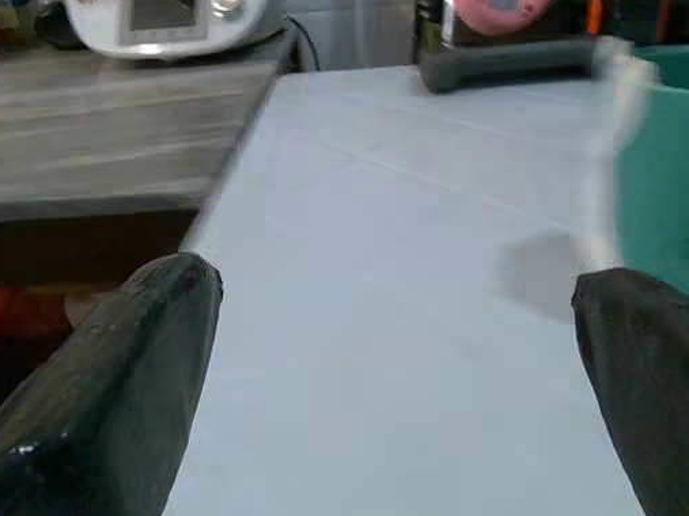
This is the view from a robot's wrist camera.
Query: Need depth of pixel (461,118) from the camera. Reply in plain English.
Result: The estimated depth of pixel (461,118) from the camera is 18.9 in.
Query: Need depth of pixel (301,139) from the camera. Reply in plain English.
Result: The estimated depth of pixel (301,139) from the camera is 18.3 in.
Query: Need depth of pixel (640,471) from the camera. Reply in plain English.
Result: The estimated depth of pixel (640,471) from the camera is 3.1 in.
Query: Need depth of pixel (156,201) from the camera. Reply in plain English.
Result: The estimated depth of pixel (156,201) from the camera is 15.3 in.
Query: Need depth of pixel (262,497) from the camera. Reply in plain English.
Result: The estimated depth of pixel (262,497) from the camera is 7.0 in.
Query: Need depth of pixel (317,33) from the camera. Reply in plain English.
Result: The estimated depth of pixel (317,33) from the camera is 38.9 in.
